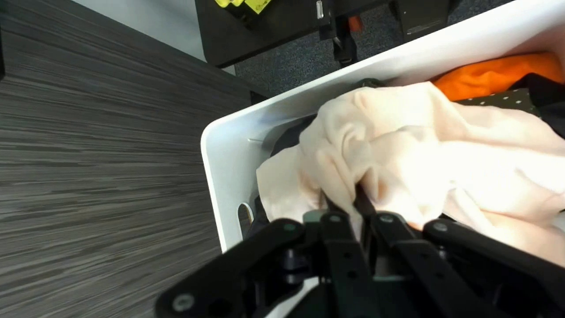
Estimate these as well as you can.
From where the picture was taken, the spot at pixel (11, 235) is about 403mm away.
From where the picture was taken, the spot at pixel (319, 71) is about 1202mm away.
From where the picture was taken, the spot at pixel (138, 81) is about 604mm away.
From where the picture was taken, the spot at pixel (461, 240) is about 113mm away.
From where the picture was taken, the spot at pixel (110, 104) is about 544mm away.
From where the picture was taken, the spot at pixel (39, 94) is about 449mm away.
